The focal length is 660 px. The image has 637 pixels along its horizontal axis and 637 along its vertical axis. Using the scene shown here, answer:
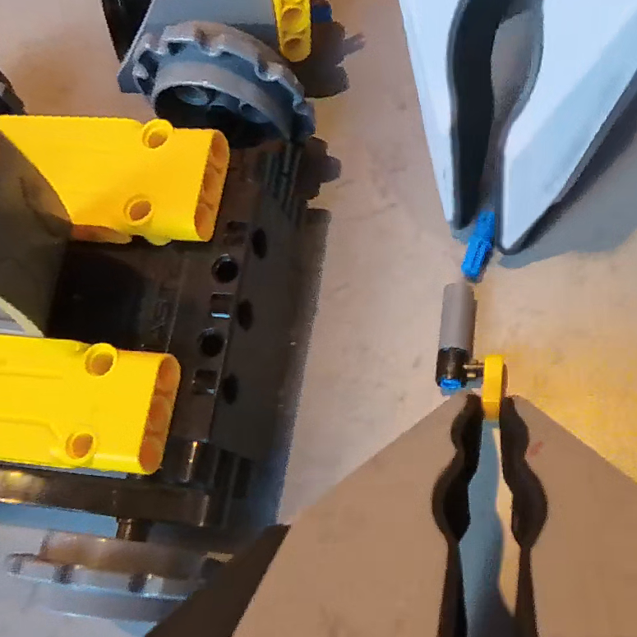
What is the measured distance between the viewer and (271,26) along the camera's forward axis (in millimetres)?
190

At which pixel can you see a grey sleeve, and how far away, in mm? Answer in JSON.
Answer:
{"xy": [456, 311], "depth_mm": 154}

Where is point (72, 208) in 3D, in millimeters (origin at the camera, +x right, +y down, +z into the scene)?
(-46, -19, 159)

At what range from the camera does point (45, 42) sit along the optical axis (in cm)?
24.4

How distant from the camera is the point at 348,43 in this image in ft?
0.671

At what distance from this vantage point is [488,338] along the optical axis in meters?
0.156

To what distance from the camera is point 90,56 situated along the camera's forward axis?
9.27 inches

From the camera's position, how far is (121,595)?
129 millimetres

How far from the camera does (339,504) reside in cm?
9.9

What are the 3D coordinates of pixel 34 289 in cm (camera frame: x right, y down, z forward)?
(-4.8, -0.2, 14.0)

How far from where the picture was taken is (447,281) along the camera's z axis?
0.166 metres
